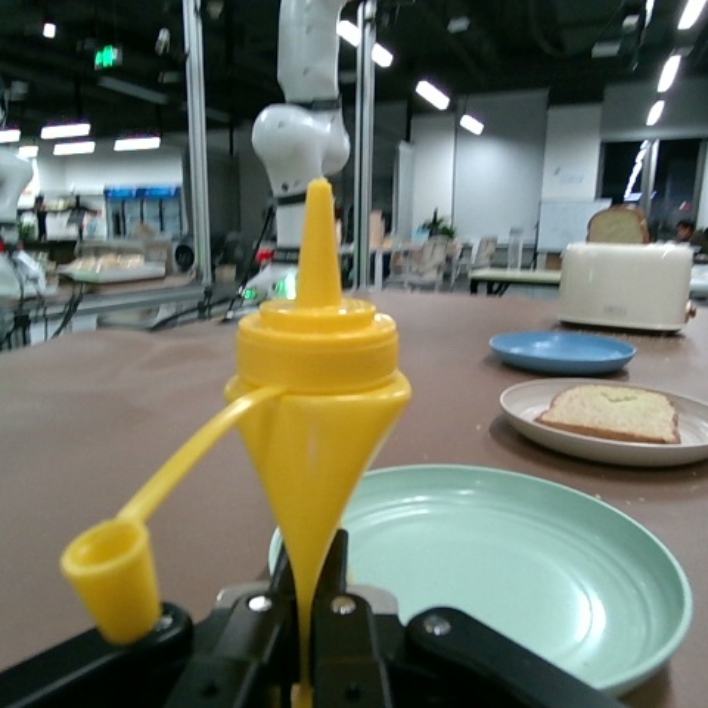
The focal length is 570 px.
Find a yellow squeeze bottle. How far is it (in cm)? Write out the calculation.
Position in the image: (322, 347)
Edges: (251, 455), (392, 423)
Apparent size = √((392 − 251)² + (455 − 423)²) = 145 px
Actual size ≈ 3.2 cm
Depth = focal length × actual size / apparent size = 570 × 3.2 / 145 = 12.6 cm
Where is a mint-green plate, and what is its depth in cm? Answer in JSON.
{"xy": [522, 552], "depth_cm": 31.6}
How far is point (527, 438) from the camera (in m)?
0.51
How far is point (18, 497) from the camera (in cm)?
38.2
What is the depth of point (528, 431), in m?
0.48
